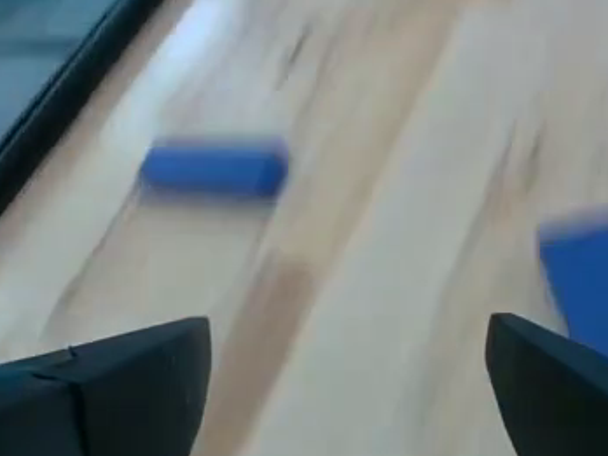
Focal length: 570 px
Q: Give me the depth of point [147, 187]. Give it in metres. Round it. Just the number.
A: 0.29
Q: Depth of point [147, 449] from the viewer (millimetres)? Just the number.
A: 76
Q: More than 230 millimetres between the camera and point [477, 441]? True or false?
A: False.
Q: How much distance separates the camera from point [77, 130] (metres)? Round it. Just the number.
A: 0.35
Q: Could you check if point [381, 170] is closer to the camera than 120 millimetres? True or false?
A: False.
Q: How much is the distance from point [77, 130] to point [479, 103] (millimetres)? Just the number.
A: 245
